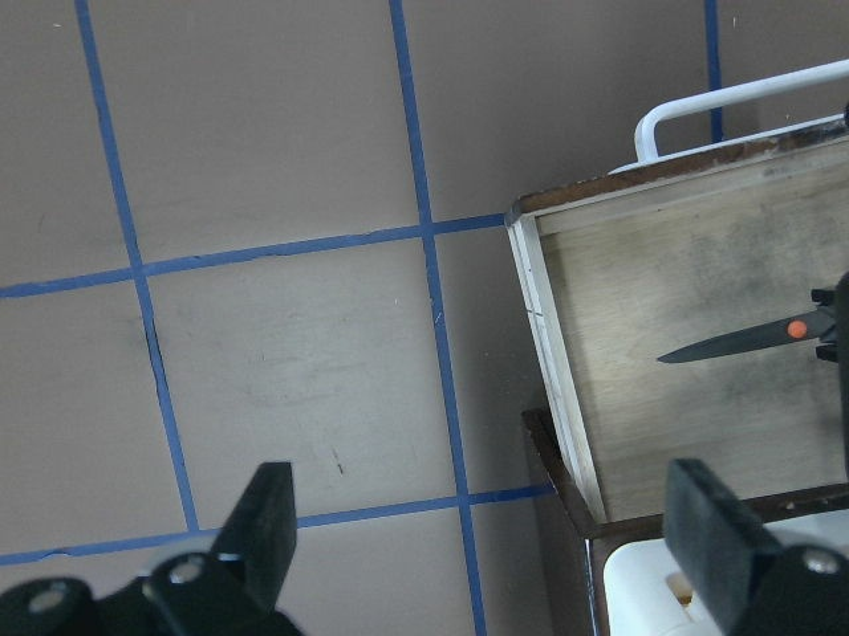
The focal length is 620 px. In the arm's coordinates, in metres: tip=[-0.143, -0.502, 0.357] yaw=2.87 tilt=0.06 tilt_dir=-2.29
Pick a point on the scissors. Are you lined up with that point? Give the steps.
Scissors: at (817, 323)
Going straight down, the gripper lands at: (448, 296)
Error right in the picture ≈ 0.212 m
Error up in the picture ≈ -0.001 m
Picture right, in the arm's axes = (cos(yaw), sin(yaw)) = (cos(2.87), sin(2.87)) = (-0.963, 0.268)
Picture up, in the arm's axes = (-sin(yaw), cos(yaw)) = (-0.268, -0.963)
Move = error right × picture right + error up × picture up = 0.212 × (-0.963, 0.268) + (-0.001) × (-0.268, -0.963) = (-0.204, 0.058) m
Goal = tip + move = (-0.143, -0.502) + (-0.204, 0.058) = (-0.347, -0.444) m
Distance to move = √((-0.204)² + 0.058²) = 0.212 m
Lined up (within 0.02 m)? 0.212 ≥ 0.02, so no
